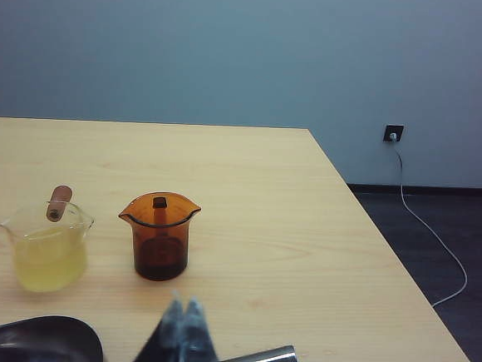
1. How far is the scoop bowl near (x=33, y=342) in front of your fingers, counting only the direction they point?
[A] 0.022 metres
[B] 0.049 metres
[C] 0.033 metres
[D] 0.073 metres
D
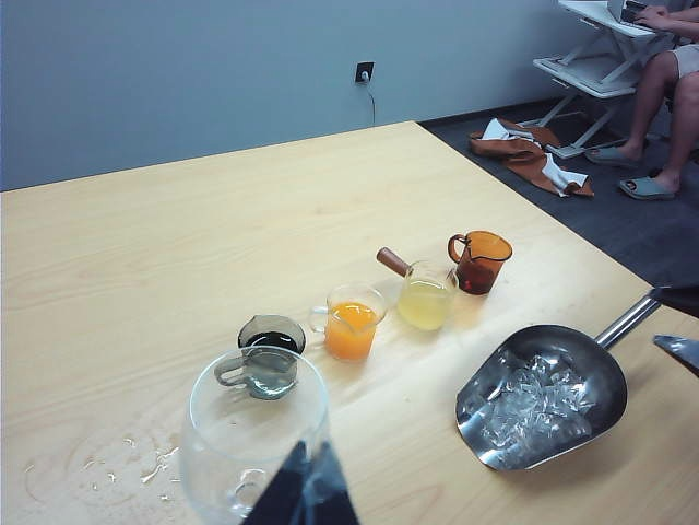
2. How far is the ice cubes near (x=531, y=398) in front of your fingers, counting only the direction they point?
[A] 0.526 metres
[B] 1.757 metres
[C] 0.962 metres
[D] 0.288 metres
D
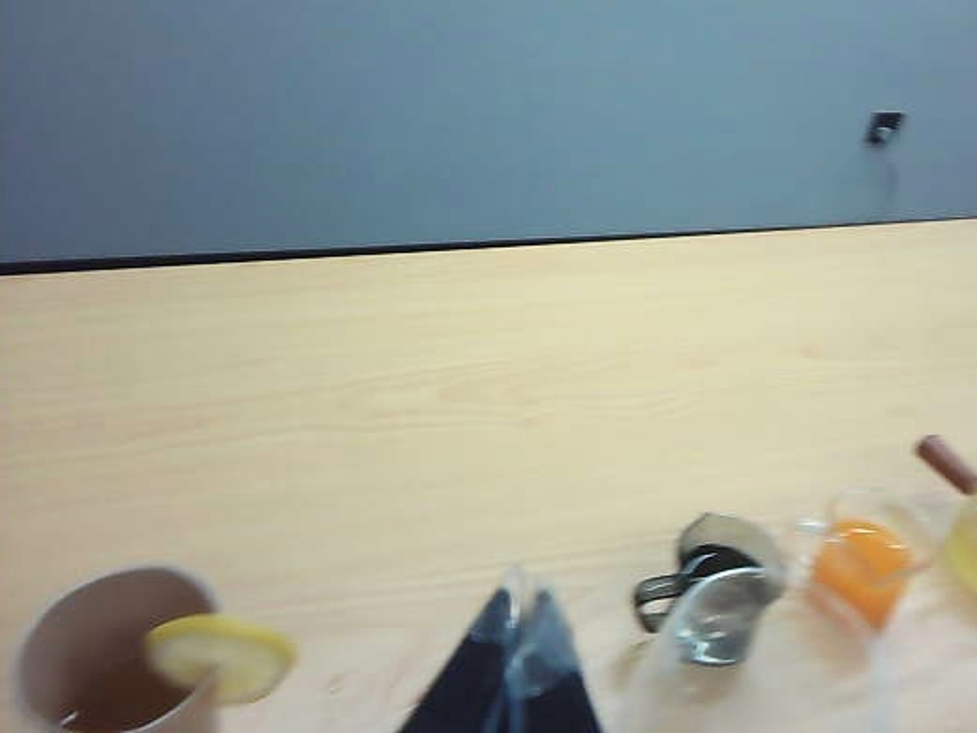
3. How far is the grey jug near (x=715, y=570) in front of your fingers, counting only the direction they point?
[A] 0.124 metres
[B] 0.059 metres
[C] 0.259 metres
C
